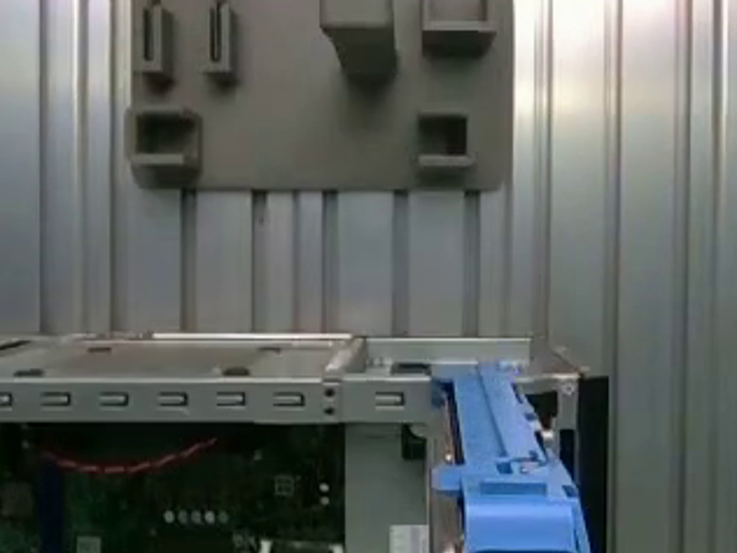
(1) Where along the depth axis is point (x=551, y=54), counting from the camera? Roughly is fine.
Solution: Estimated at 51 centimetres.
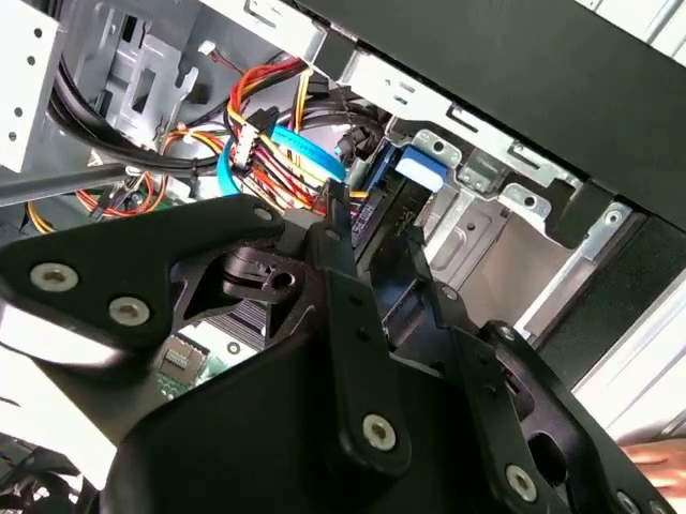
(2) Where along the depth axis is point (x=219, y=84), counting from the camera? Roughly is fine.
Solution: Estimated at 30 centimetres.
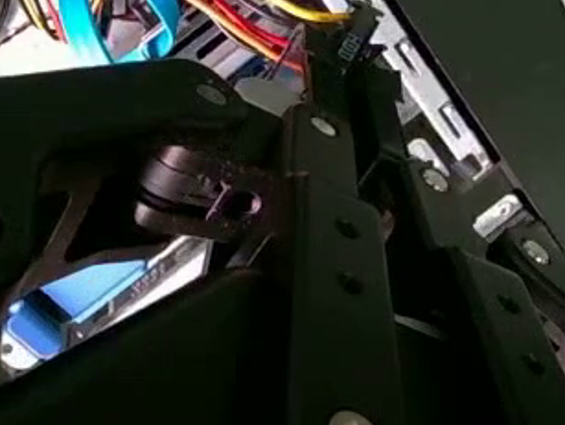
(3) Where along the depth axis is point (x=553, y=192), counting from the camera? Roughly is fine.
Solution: Estimated at 21 centimetres.
